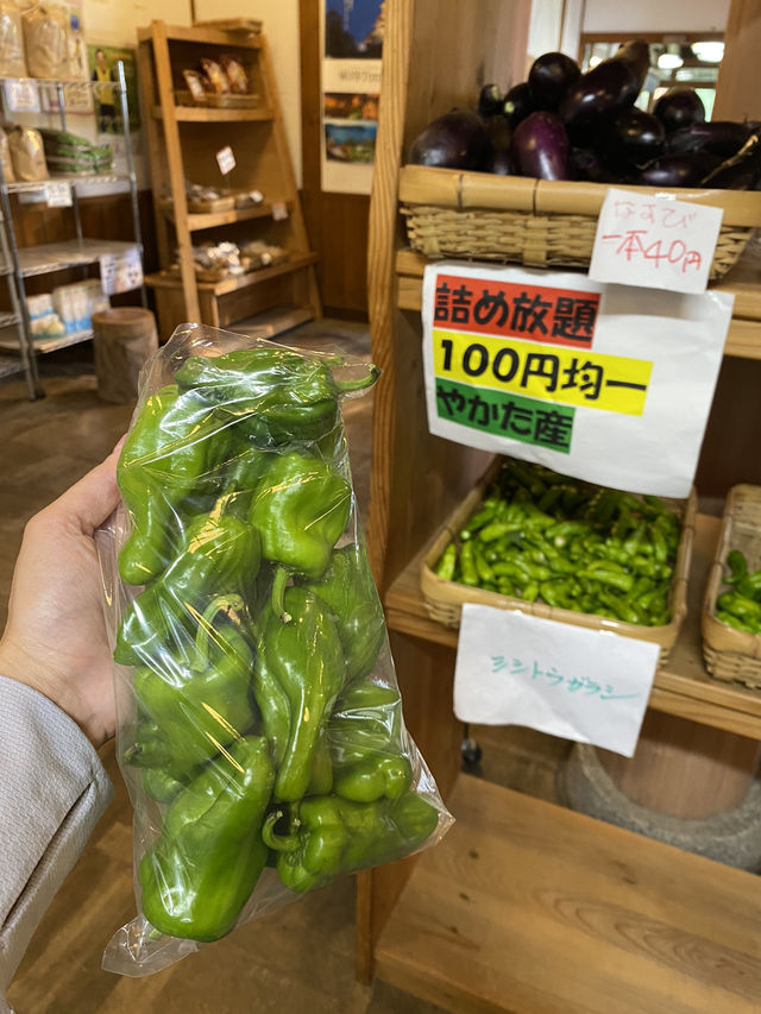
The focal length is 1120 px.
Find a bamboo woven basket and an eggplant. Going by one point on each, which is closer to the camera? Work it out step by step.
Bamboo woven basket: pixel (460, 594), depth: about 121.7 cm
Eggplant: pixel (710, 138), depth: about 108.3 cm
Depths: 108.3 < 121.7
Answer: eggplant
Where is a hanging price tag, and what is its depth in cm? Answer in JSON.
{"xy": [552, 676], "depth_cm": 121.5}
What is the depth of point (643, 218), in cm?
99.0
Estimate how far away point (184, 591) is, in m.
0.837
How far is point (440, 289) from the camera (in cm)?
113.3
